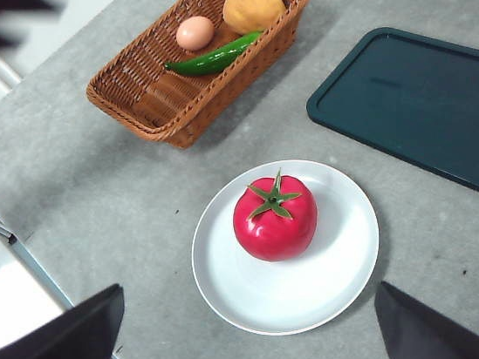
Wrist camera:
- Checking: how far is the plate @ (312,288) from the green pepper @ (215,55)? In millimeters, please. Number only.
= 338
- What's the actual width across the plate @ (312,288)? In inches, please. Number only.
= 7.3
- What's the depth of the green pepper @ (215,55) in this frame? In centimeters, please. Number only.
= 52.7
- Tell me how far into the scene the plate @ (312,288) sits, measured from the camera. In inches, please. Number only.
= 14.3
